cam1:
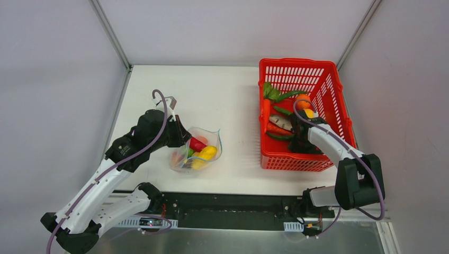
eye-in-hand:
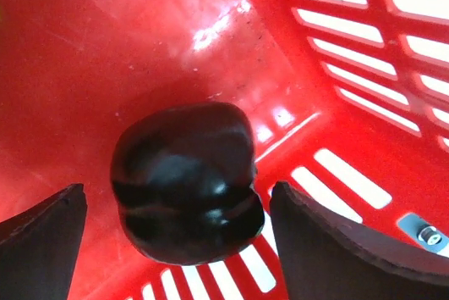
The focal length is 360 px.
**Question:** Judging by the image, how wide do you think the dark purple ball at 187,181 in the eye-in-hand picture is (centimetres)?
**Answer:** 5.3 cm

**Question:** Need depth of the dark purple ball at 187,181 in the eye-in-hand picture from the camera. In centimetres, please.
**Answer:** 12.6 cm

